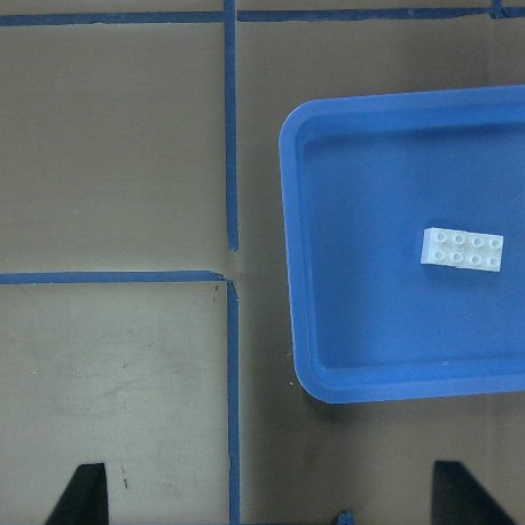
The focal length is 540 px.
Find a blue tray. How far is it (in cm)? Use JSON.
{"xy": [379, 169], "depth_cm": 47.5}
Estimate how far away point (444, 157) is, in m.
0.475
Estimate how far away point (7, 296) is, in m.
0.489
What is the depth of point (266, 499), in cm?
49.6
